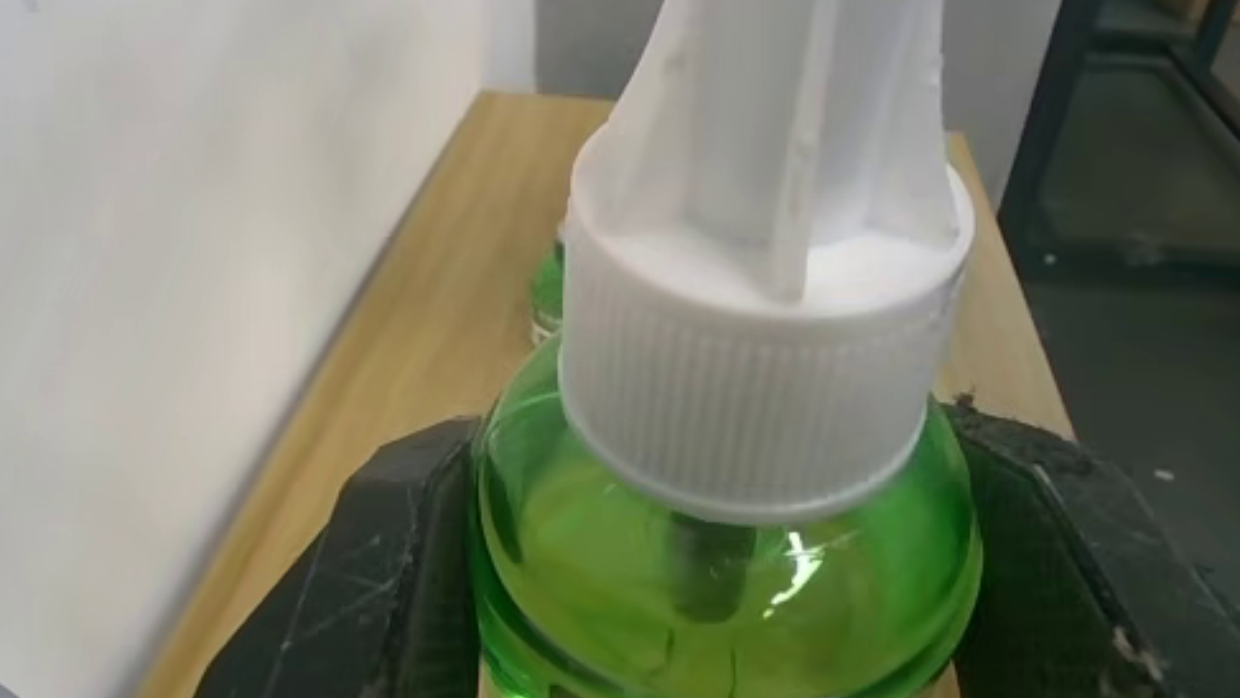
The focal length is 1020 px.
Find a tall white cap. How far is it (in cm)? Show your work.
Position in the image: (772, 220)
Edges: (599, 131), (953, 174)
Apparent size = √((953 − 599)² + (174 − 131)²) = 357 px
Actual size ≈ 2.2 cm
Distance from the camera = focal length × actual size ÷ apparent size = 1020 × 2.2 ÷ 357 = 6.3 cm
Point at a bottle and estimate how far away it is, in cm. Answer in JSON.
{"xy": [729, 538], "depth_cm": 6.8}
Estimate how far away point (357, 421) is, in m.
0.366
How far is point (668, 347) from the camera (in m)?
0.062
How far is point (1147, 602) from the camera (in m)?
0.063
